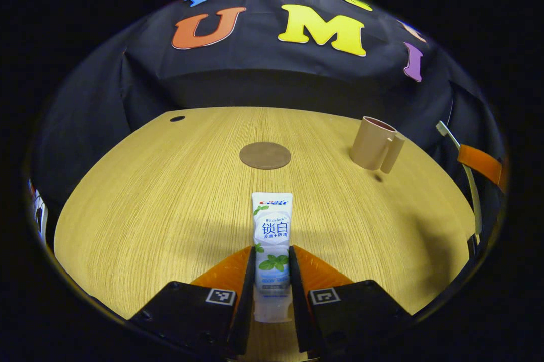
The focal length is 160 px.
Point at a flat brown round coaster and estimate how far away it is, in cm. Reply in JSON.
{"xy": [265, 155], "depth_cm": 29.0}
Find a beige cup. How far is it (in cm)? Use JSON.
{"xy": [375, 143], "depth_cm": 24.4}
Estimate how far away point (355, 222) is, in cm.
19.0
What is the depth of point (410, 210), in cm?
20.9
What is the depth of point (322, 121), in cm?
48.4
